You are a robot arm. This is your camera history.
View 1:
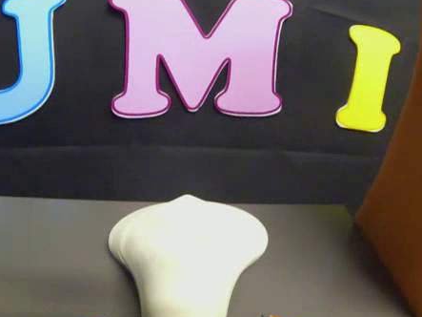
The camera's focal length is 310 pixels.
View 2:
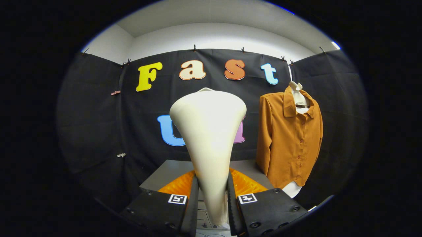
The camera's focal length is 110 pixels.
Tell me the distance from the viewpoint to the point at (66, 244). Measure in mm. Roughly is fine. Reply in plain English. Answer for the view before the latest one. In camera coordinates, the point at (66, 244) has a depth of 211mm.
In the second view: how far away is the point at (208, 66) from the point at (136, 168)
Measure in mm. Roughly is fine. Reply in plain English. The distance from the point at (136, 168) to the point at (208, 66) is 1416mm.
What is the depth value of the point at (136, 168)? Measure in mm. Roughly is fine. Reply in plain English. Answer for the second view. Measured from the camera, the point at (136, 168) is 874mm away.
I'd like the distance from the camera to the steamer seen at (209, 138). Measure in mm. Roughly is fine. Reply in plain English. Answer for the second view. Measured from the camera, the steamer seen at (209, 138) is 105mm away.
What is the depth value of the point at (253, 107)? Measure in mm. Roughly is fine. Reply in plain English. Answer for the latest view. Looking through the camera, the point at (253, 107) is about 936mm away.
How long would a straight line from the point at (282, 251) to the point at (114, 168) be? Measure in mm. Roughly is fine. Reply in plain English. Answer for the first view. Measured in 3D, the distance from the point at (282, 251) to the point at (114, 168) is 517mm.
